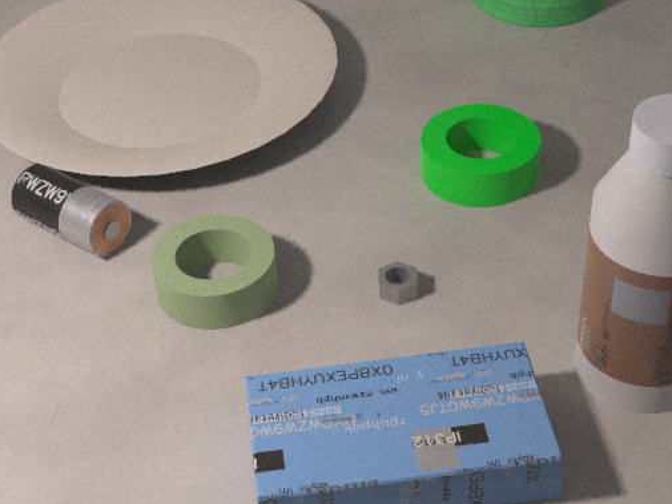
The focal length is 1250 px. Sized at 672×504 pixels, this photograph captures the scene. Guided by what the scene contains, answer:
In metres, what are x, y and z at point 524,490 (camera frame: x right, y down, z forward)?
(0.066, 0.084, 0.440)

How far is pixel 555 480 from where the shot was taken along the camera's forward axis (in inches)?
17.29

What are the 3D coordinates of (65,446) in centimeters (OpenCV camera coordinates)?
(-10.2, 7.4, 47.6)

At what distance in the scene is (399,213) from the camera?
0.570 m

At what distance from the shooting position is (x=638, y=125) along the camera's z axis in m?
0.413

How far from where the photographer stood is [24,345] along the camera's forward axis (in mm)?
518

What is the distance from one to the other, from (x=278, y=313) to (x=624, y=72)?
0.242 meters

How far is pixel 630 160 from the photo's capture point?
42.6 cm

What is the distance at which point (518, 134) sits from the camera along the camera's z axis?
0.579m

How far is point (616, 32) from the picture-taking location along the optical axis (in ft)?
2.217

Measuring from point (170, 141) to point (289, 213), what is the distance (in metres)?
0.080

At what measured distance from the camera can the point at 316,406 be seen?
1.493 ft

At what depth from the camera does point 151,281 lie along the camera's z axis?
1.783ft

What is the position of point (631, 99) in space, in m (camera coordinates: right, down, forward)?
(0.148, -0.077, 0.629)
